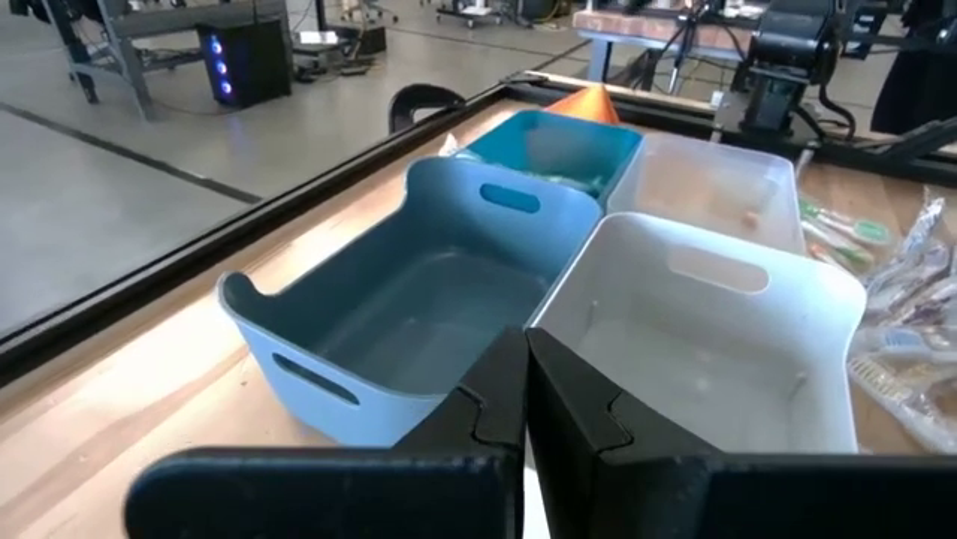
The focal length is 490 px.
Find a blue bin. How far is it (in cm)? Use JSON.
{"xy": [367, 339], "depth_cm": 30.9}
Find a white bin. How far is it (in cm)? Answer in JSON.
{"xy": [706, 316], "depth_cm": 30.1}
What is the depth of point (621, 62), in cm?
219.9
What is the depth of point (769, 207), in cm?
43.8
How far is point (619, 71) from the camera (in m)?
2.099
